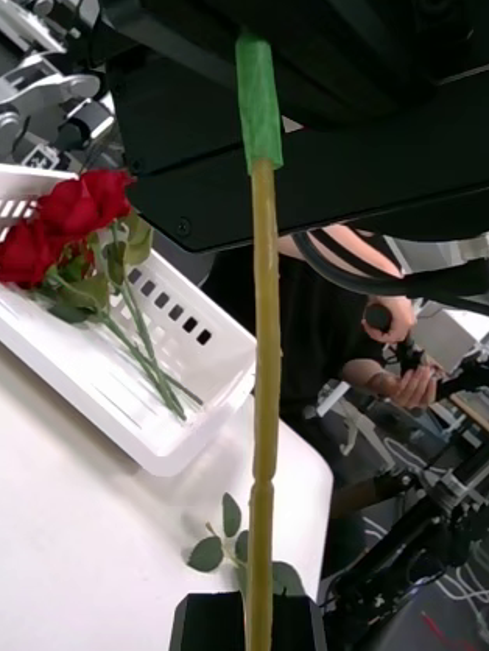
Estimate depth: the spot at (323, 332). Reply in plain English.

From where the picture was taken, the spot at (323, 332) is about 1282 mm away.

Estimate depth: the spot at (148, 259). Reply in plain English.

From where the picture was taken, the spot at (148, 259) is about 812 mm away.

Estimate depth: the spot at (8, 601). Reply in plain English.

From where the picture was taken, the spot at (8, 601) is about 393 mm away.

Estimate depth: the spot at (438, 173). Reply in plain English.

From where the picture was taken, the spot at (438, 173) is about 107 mm away.

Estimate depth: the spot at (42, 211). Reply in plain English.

From where the picture was taken, the spot at (42, 211) is about 686 mm away.

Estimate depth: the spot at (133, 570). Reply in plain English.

From where the picture was taken, the spot at (133, 570) is about 488 mm away.

